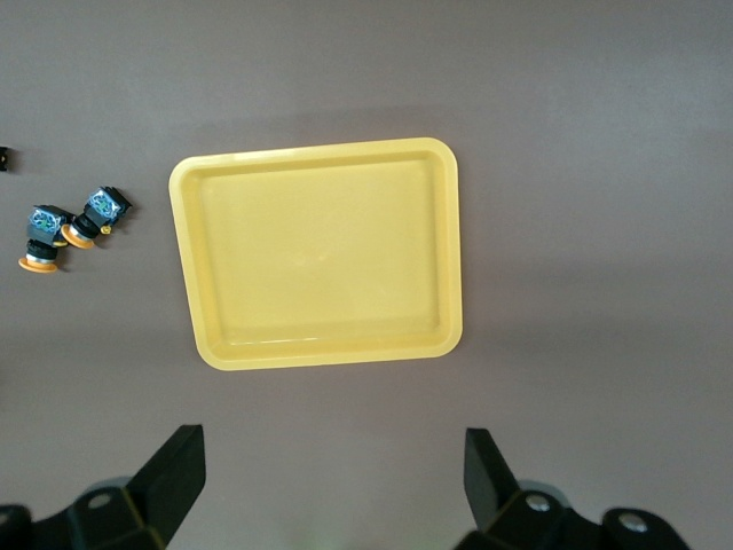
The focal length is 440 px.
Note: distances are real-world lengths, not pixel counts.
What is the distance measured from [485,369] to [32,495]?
67.5 centimetres

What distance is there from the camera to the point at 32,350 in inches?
23.28

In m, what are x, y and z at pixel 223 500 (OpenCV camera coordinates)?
(-0.211, 0.325, 0.639)

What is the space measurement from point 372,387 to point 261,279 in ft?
0.674

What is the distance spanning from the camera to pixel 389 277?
0.560 metres

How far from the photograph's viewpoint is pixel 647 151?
520mm

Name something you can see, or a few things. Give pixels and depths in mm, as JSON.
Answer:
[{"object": "yellow tray", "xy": [321, 253], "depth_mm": 554}, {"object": "yellow-capped buttons", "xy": [46, 234], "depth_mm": 527}]

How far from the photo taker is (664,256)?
0.547 meters

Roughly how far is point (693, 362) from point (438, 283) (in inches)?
14.03

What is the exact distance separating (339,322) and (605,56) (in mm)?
441

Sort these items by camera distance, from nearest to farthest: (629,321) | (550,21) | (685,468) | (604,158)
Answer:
1. (550,21)
2. (604,158)
3. (629,321)
4. (685,468)

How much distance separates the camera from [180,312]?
57.6cm

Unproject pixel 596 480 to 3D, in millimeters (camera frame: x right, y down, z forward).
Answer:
(320, 288, 619)

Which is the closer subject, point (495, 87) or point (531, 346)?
point (495, 87)

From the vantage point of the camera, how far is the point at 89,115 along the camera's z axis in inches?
20.57

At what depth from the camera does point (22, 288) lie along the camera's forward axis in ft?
1.879

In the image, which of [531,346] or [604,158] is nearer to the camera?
[604,158]

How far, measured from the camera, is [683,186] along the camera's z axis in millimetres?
528
